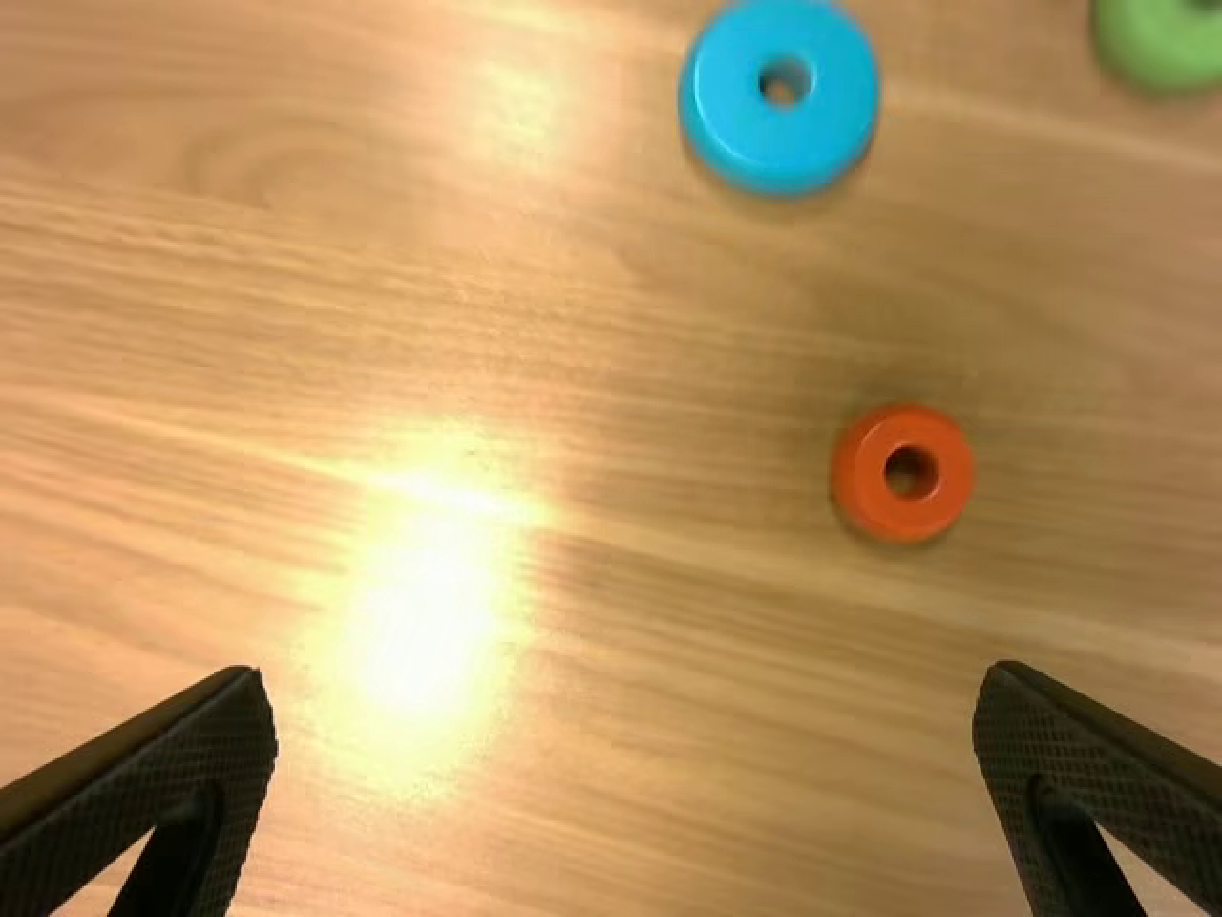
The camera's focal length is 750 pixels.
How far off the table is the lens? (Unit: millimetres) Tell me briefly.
The camera is at 251mm.
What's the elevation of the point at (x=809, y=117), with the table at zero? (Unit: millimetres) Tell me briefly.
It's 20mm up.
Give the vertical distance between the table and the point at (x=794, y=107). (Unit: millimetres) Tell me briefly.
It's 20mm up.
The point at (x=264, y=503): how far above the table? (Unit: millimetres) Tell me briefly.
It's 0mm up.
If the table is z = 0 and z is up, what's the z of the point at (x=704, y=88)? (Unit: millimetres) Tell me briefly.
Its height is 19mm.
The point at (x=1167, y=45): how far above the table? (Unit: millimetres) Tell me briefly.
Its height is 19mm.
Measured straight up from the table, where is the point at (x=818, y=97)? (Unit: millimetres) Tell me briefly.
It's 20mm up.
